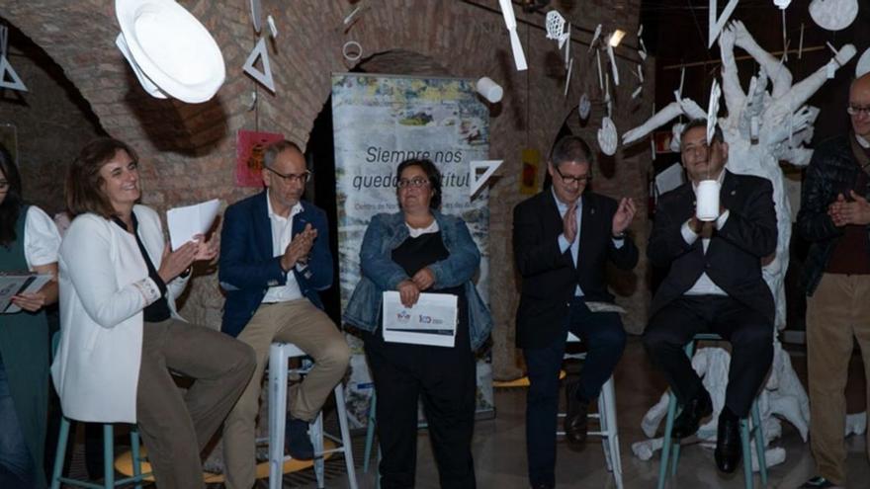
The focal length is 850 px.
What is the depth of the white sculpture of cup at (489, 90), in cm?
493.4
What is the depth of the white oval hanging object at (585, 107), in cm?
701.6
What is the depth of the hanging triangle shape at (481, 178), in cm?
501.2
